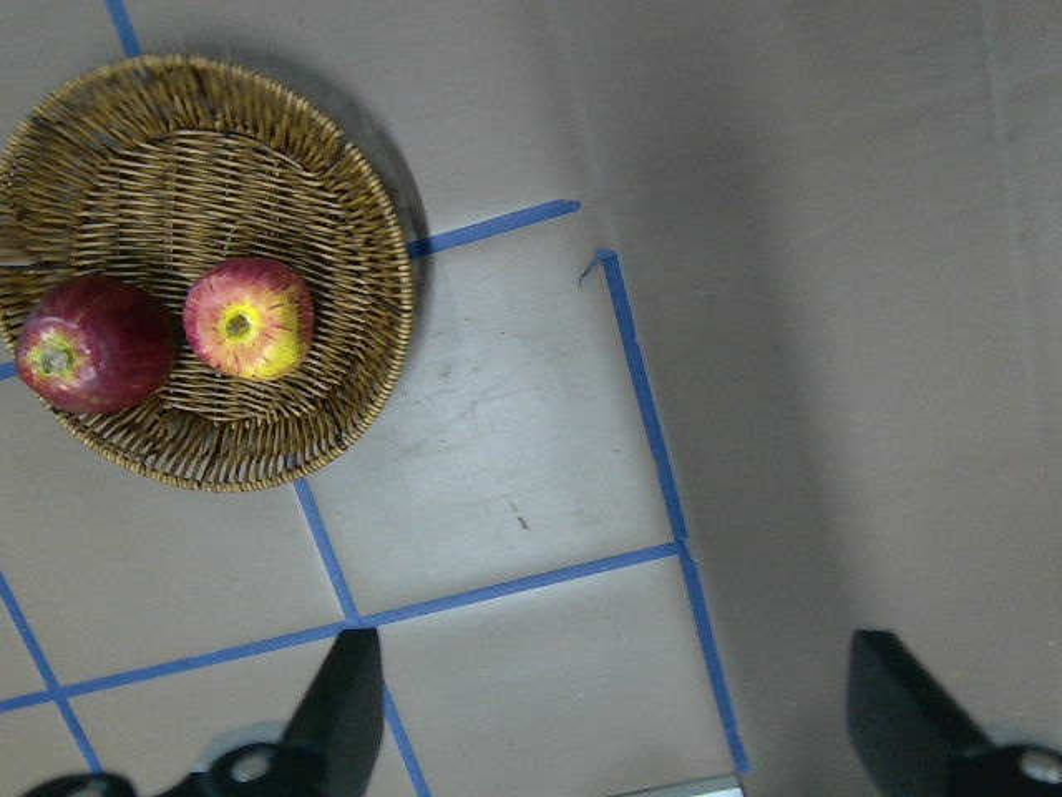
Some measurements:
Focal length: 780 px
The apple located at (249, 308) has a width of 6.9 centimetres.
